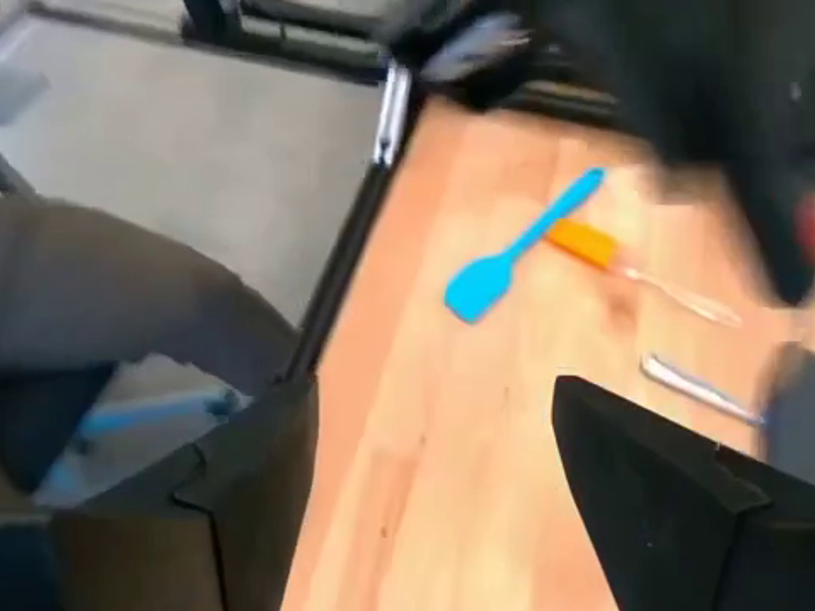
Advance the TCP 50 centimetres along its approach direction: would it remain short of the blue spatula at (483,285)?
no
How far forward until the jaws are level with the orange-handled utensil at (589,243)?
0.377 metres
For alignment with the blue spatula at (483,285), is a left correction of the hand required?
no
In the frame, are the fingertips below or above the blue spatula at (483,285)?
below
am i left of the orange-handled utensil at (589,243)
yes
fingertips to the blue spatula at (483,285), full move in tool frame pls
right 0.068 metres, down 0.095 metres, forward 0.349 metres
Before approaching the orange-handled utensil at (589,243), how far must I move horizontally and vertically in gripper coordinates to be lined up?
right 0.163 metres, down 0.065 metres
